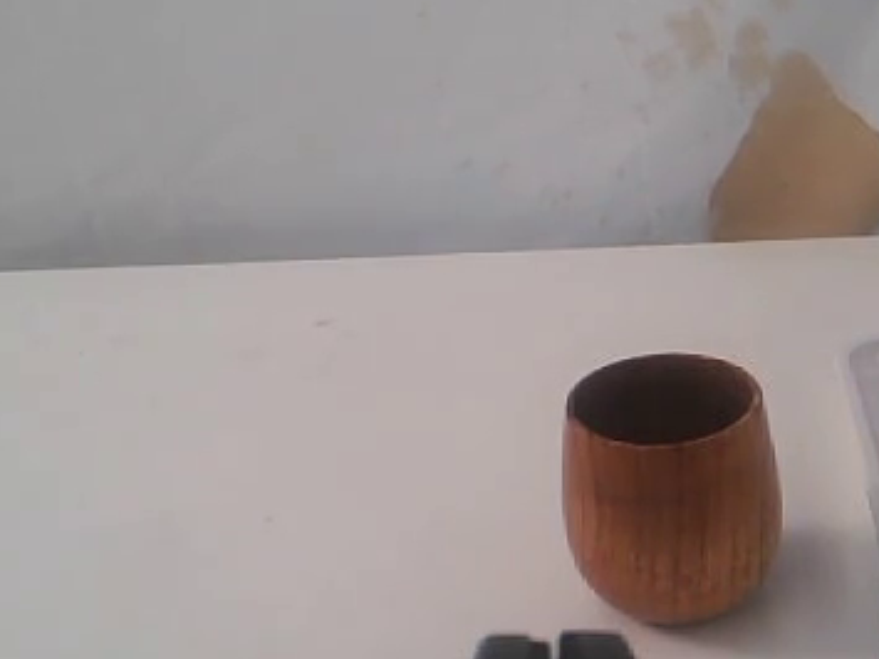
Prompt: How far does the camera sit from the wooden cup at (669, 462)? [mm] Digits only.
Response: 379

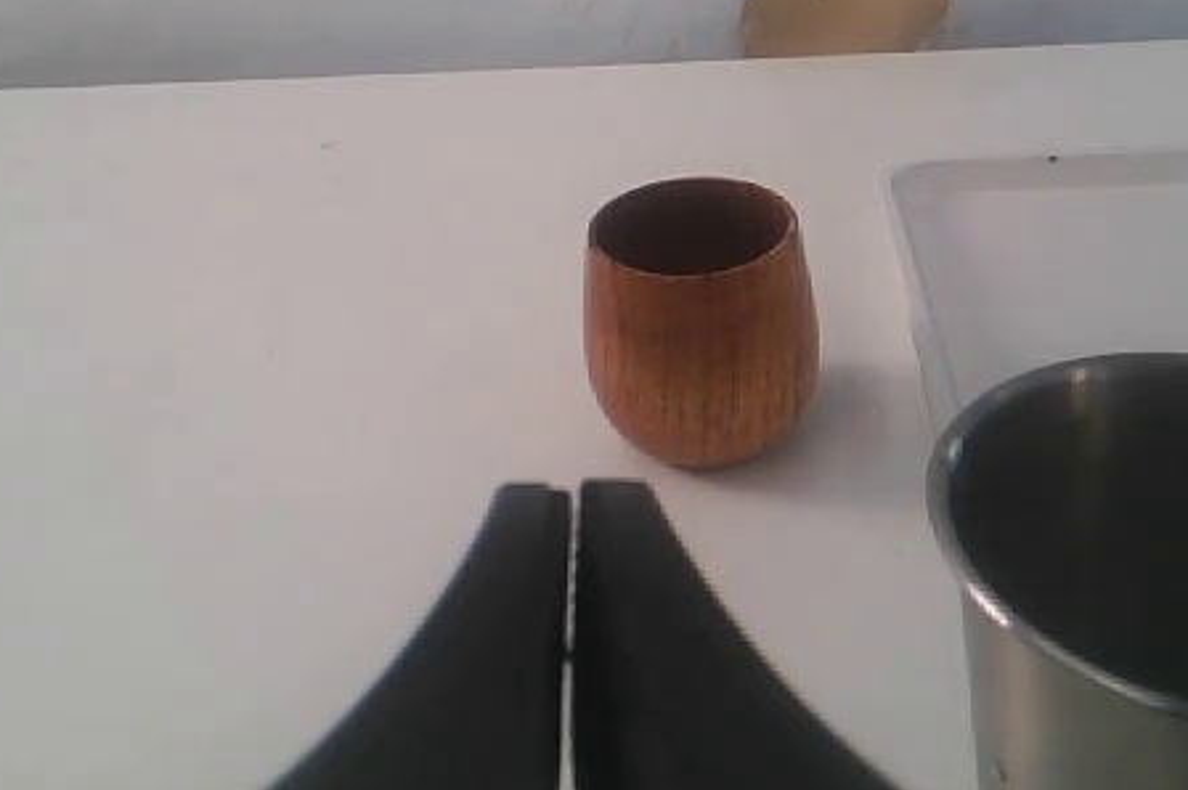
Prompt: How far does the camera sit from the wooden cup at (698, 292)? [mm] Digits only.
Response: 379

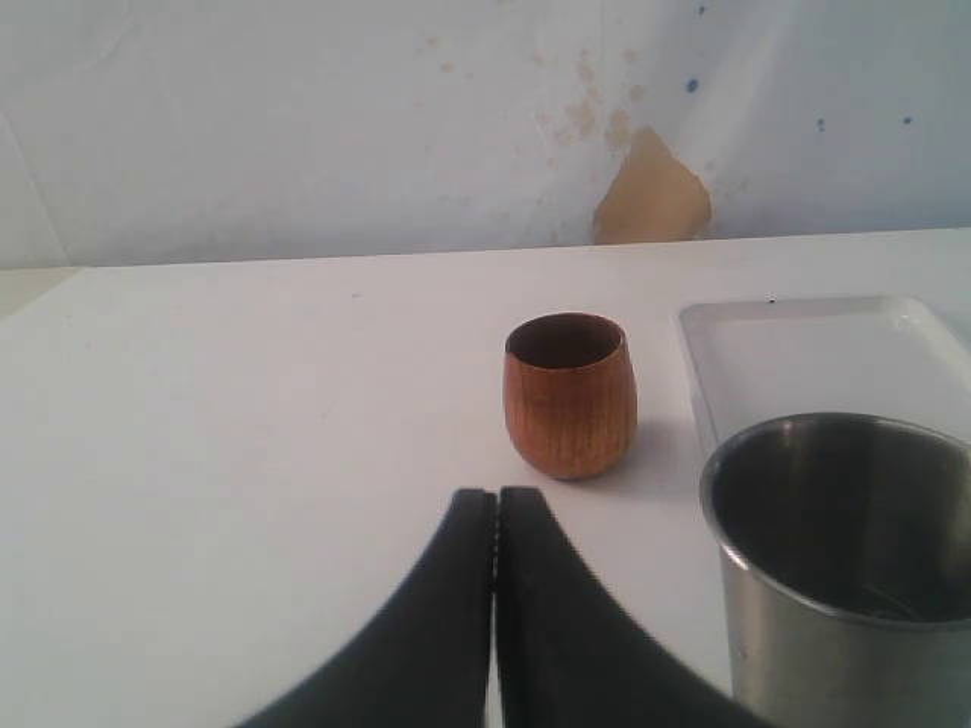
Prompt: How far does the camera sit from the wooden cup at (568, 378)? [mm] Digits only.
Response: 379

